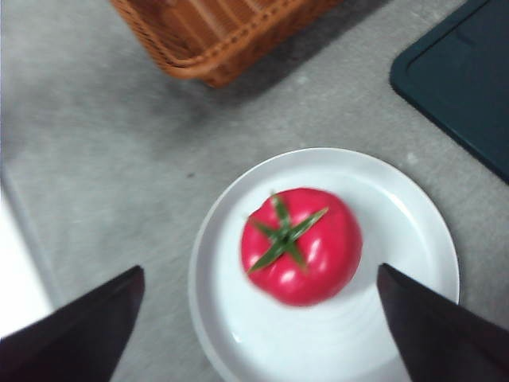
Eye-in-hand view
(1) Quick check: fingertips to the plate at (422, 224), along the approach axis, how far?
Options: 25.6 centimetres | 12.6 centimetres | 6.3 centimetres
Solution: 12.6 centimetres
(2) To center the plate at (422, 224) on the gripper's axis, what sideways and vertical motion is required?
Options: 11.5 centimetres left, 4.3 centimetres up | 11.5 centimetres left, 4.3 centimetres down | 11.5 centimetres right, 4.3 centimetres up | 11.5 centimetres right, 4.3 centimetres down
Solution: 11.5 centimetres right, 4.3 centimetres down
